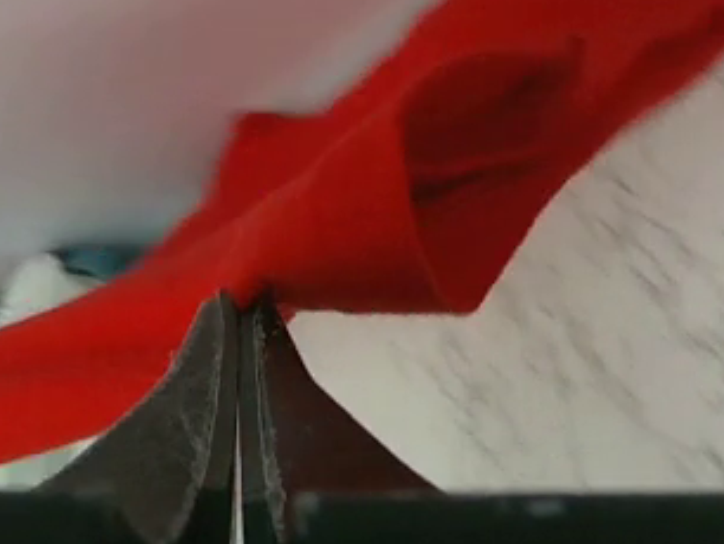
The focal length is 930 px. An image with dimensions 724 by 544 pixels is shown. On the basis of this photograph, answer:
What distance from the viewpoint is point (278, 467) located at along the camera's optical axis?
0.08 m

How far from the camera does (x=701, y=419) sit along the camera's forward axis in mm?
454

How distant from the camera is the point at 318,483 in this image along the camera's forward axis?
0.261 feet

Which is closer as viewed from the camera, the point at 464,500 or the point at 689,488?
the point at 464,500

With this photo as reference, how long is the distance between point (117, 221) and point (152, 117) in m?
0.21

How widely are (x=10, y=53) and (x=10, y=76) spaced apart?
3.0cm

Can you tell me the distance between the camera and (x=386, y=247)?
148 mm

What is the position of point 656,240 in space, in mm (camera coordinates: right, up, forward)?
(144, 17, 475)

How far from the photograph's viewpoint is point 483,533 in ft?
0.11

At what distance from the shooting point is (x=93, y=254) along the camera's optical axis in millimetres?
824

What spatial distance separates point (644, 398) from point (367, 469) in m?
0.42

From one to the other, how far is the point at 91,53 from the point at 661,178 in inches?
12.47

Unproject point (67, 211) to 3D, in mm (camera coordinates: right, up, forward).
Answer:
(-249, 51, 760)

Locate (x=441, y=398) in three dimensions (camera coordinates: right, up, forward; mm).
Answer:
(46, -76, 581)

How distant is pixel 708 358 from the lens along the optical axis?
45.3 centimetres

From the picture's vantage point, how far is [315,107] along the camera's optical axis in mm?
640

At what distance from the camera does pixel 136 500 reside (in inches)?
2.88

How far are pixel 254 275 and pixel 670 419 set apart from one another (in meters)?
0.36

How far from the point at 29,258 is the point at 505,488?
20.76 inches
